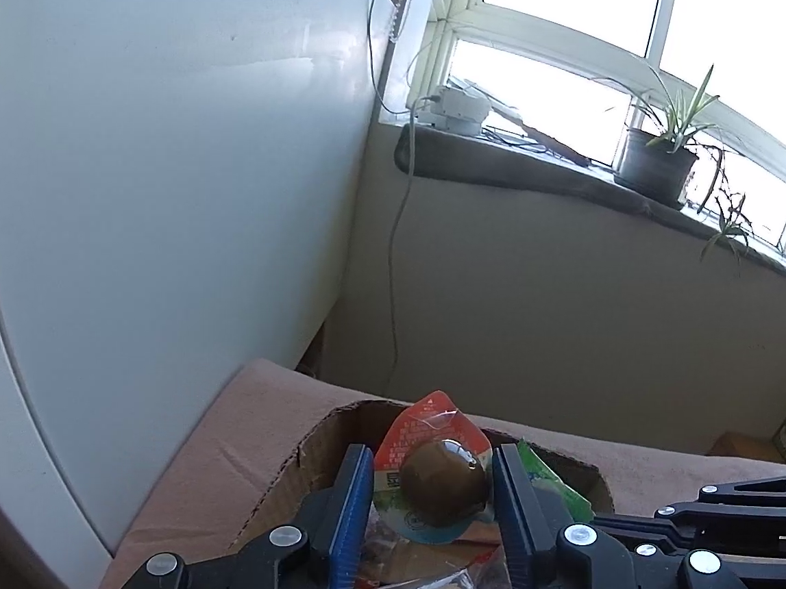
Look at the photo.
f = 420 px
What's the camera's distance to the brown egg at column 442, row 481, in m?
I'd estimate 0.108 metres.
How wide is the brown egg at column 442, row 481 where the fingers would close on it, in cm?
2.2 centimetres or so.
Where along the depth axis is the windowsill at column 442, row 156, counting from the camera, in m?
Estimated at 0.614 metres.
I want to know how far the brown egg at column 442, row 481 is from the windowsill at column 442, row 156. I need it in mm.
They're about 606 millimetres apart.
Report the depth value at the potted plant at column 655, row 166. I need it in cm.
62.0 centimetres, roughly.
